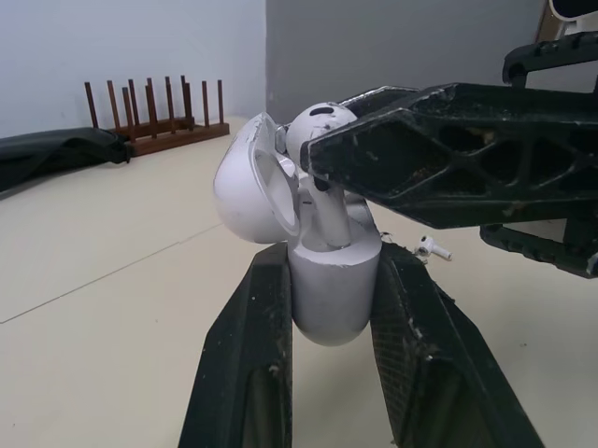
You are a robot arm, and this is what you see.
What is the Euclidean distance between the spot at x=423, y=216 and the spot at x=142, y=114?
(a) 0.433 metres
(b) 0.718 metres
(b)
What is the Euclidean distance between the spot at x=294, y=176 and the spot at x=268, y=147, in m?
0.008 metres
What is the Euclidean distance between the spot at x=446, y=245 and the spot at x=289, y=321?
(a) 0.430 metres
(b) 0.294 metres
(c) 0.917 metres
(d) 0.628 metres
(b)
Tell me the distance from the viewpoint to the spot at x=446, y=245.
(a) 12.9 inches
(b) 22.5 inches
(a)
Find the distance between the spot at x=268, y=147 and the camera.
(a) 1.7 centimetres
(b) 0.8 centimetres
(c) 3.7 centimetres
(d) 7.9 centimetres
(d)
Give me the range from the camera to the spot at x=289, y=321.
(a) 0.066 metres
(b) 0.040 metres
(a)
